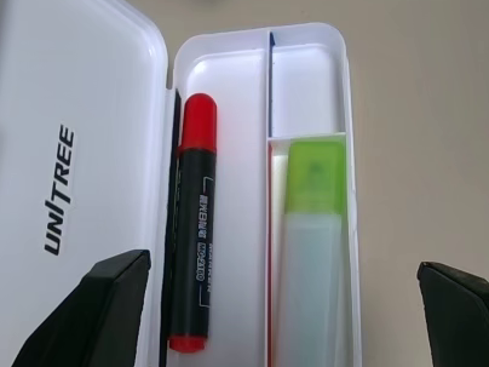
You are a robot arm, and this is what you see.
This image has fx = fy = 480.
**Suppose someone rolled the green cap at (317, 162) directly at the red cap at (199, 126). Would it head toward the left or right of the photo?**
Left.

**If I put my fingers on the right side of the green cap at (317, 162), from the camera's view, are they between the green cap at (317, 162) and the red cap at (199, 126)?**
No.

